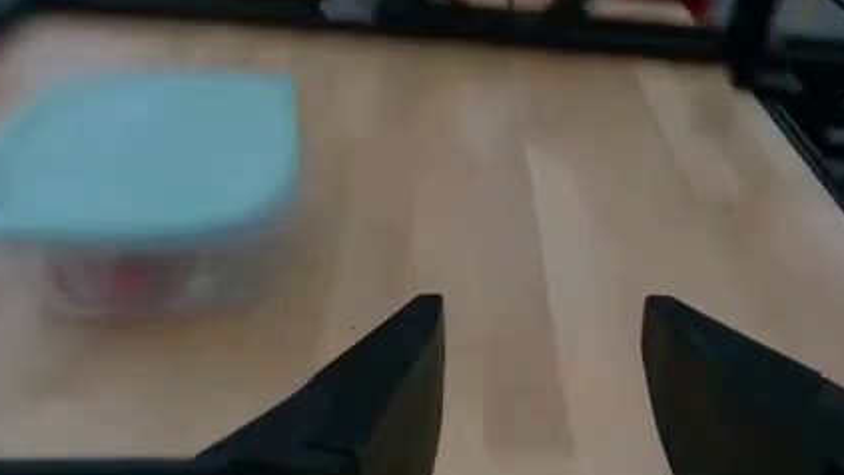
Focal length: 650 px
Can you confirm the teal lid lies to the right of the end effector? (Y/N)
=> N
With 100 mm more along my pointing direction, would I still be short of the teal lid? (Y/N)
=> Y
